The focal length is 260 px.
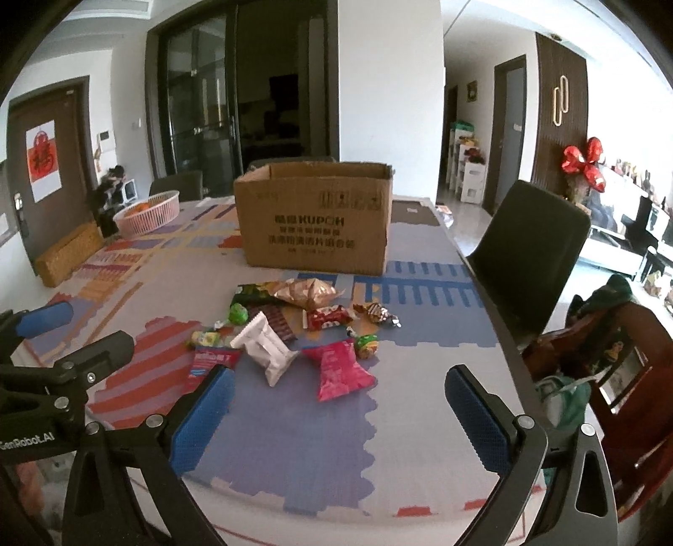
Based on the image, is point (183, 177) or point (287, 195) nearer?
point (287, 195)

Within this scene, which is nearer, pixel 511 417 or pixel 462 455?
pixel 511 417

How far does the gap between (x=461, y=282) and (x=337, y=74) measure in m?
1.43

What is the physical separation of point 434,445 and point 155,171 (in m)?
2.42

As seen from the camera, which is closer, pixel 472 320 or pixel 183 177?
pixel 472 320

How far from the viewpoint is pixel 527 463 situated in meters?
0.04

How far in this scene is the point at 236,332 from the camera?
1.006ft

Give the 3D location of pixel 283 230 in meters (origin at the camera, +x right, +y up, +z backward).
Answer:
(-0.086, 0.088, -0.379)

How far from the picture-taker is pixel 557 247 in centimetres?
50.0

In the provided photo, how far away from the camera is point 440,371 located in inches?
10.00

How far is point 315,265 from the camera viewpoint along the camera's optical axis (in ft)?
1.34

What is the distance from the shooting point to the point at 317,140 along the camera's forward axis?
1.53 m

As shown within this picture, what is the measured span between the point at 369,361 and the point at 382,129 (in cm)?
143.6

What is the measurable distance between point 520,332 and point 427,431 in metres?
0.59

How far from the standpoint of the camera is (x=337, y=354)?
0.785 feet

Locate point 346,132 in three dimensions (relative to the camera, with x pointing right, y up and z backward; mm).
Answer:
(34, 916, -1317)

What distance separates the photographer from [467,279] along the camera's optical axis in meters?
0.39
